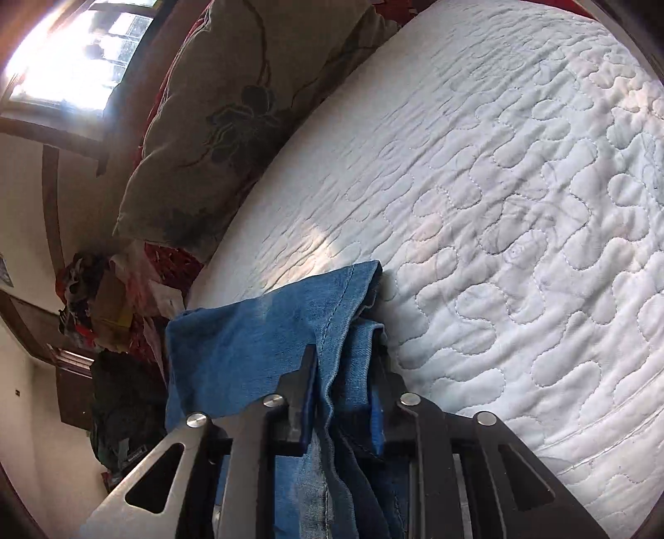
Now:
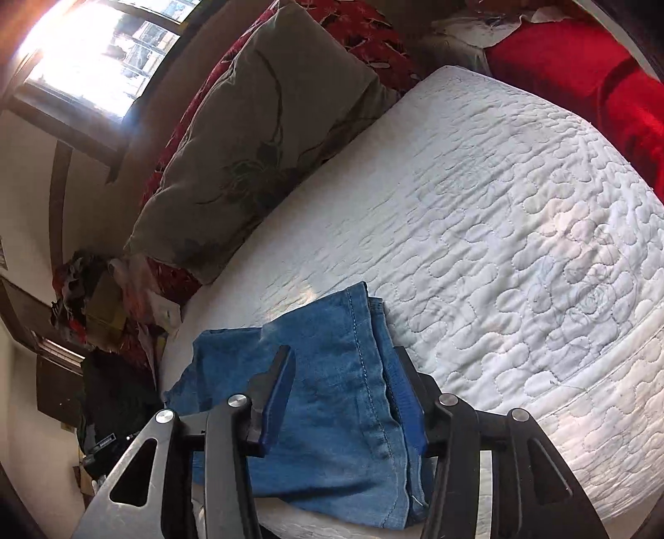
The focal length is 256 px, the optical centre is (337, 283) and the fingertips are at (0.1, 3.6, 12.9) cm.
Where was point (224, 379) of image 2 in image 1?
[199, 367]
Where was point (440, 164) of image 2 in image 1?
[469, 55]
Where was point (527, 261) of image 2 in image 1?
[624, 138]
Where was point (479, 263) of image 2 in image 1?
[566, 142]
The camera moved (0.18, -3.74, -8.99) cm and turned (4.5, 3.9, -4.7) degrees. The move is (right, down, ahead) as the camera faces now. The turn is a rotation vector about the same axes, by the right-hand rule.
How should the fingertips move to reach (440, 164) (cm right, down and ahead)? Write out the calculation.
Match in image 1: (469, 55)
Lens distortion: too large to triangulate
Depth ≈ 23.1 cm
Right of the camera ≈ 10.8 cm
Down from the camera ≈ -12.5 cm
From the fingertips = (right, down, depth) − fingertips = (10.8, -12.5, 23.1) − (0.1, 3.6, 12.9) = (10.7, -16.1, 10.2) cm
Is that point where the fingertips would close? no
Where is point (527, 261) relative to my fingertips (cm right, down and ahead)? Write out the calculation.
Match in image 1: (624, 138)
Lens distortion: too large to triangulate
Depth ≈ 14.3 cm
Right of the camera ≈ 13.4 cm
Down from the camera ≈ -1.6 cm
From the fingertips = (right, down, depth) − fingertips = (13.4, -1.6, 14.3) − (0.1, 3.6, 12.9) = (13.3, -5.2, 1.4) cm
Is that point where the fingertips would close? no
